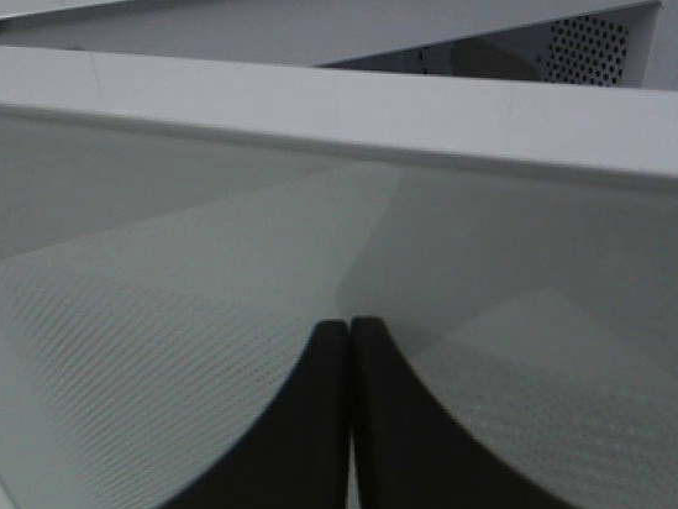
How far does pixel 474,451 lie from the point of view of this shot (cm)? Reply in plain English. It's roughly 7.4 centimetres from the lens.
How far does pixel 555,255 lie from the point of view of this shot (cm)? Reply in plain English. It's roughly 10.3 centimetres from the lens.
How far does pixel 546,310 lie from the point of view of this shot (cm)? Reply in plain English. It's roughly 11.0 centimetres from the lens.
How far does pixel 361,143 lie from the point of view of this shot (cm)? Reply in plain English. It's roughly 10.3 centimetres from the lens.
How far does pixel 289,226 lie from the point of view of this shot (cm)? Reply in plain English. It's roughly 11.8 centimetres from the lens.
